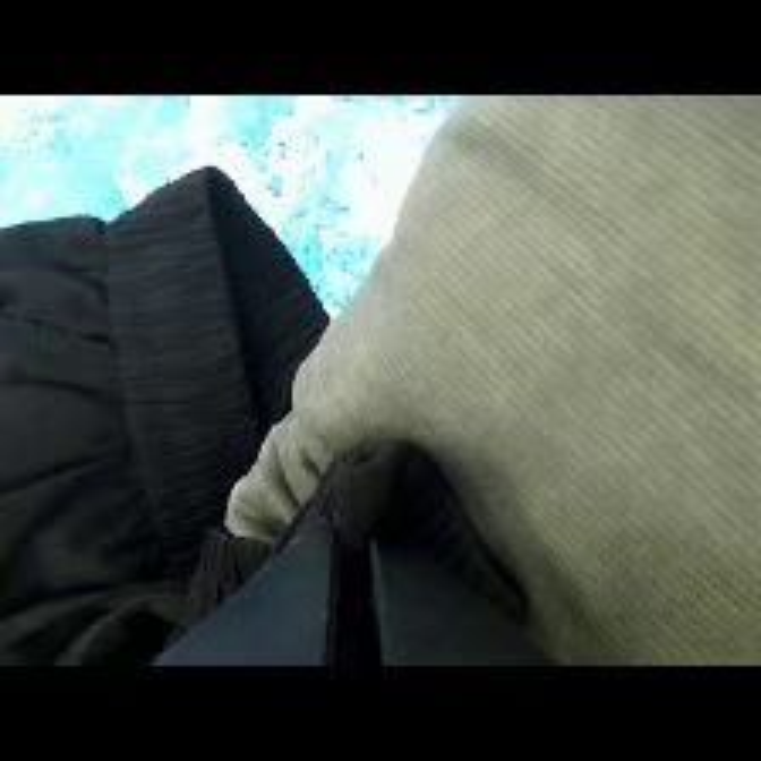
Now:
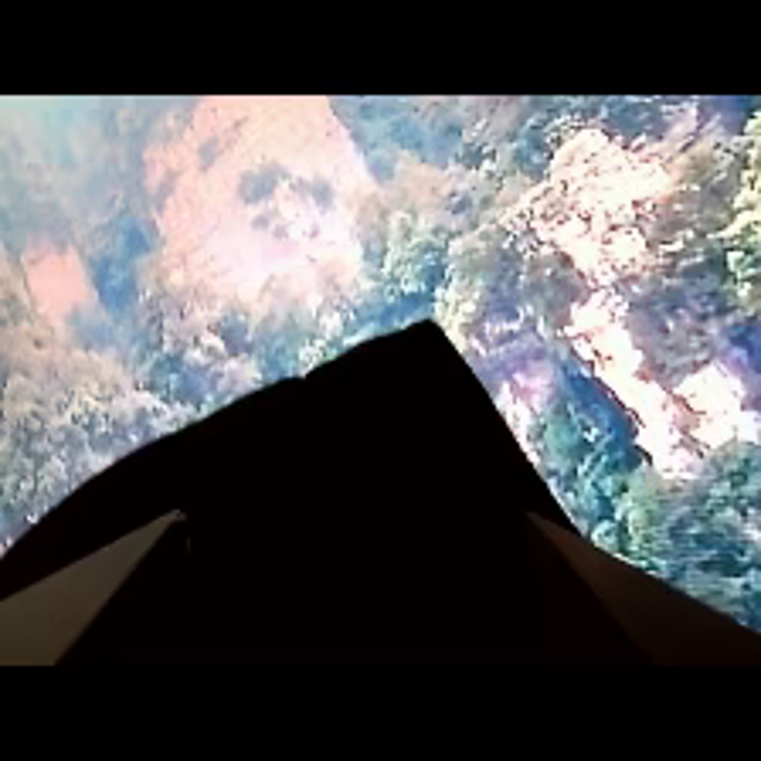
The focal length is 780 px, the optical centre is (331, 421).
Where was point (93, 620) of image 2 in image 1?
on the gripper
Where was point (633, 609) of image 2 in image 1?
on the gripper
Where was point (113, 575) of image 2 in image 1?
on the gripper
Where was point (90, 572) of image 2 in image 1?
on the gripper
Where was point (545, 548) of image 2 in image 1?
on the gripper
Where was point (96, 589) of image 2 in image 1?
on the gripper
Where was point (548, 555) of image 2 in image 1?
on the gripper
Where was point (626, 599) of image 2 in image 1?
on the gripper
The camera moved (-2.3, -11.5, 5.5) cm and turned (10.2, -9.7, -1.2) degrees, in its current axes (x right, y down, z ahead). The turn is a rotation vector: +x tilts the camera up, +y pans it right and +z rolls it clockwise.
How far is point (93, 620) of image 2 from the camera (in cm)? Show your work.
Same point in image 1: it moves with the camera, so can't triangulate
Depth by eye ≈ 12.2 cm
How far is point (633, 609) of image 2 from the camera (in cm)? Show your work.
Same point in image 1: it moves with the camera, so can't triangulate
Depth by eye ≈ 12.1 cm
